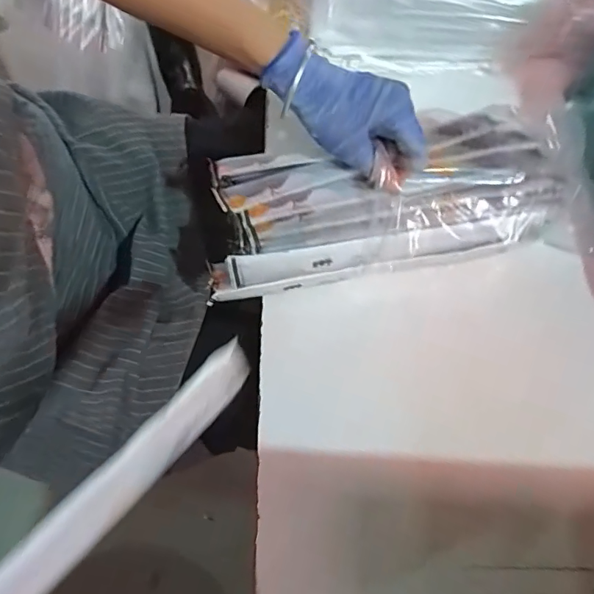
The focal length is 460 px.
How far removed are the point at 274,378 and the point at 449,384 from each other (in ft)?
0.620

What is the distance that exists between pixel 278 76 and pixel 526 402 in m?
0.395

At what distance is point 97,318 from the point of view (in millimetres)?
416

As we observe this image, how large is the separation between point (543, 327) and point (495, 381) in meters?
0.075

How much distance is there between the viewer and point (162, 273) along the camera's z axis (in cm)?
44.2

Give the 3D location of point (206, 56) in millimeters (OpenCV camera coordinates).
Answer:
(-156, -413, 795)

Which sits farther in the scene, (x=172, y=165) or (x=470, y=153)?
(x=172, y=165)

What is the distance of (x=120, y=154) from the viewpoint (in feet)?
1.536

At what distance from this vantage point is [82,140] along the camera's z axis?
1.504 feet

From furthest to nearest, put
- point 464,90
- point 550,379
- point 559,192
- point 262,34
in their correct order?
point 464,90 → point 550,379 → point 559,192 → point 262,34

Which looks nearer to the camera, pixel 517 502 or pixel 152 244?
pixel 517 502

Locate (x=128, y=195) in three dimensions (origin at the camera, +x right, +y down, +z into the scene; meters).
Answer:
(-0.173, -0.104, 0.473)

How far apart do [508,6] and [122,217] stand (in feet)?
1.512

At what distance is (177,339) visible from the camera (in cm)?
43.4

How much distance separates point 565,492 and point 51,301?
0.441 meters

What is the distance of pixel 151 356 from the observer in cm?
42.2

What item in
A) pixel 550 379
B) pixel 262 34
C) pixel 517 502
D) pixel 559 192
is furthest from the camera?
pixel 550 379

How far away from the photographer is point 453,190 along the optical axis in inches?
15.46

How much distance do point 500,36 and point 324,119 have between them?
321 mm

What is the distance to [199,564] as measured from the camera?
2.394ft

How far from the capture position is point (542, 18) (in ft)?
1.630

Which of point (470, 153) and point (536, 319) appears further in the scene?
point (536, 319)

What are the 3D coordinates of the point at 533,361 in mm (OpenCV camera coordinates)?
(248, 67, 483)
